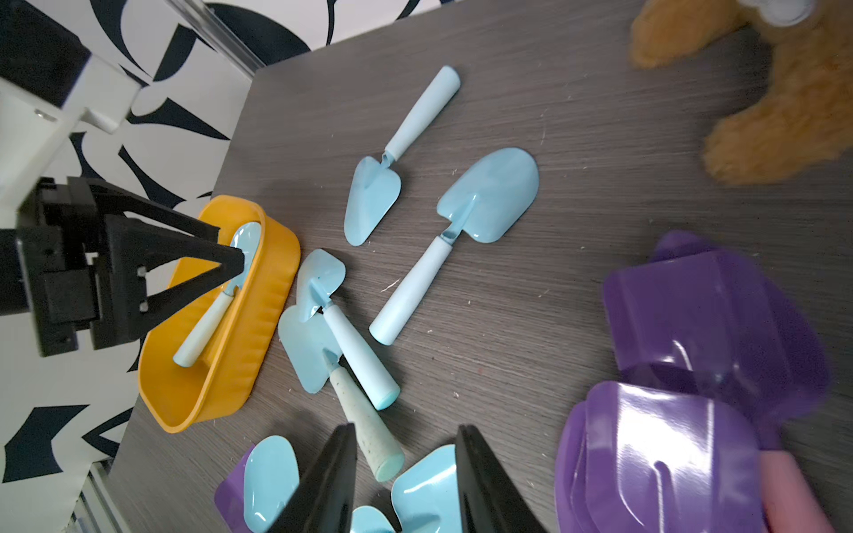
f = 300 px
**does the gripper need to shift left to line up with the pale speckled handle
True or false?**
true

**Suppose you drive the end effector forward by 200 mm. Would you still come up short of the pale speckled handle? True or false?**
false

